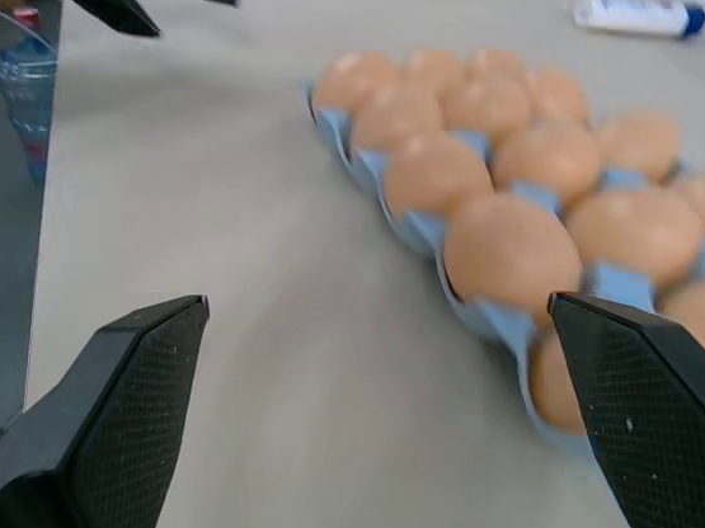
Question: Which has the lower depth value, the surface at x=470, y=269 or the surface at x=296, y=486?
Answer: The surface at x=296, y=486.

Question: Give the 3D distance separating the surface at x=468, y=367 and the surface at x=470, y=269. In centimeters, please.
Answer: 3.6 centimeters.

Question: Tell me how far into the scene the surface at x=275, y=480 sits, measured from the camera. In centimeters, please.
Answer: 13.4 centimeters.

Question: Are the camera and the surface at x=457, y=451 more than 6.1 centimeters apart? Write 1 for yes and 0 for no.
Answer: 1

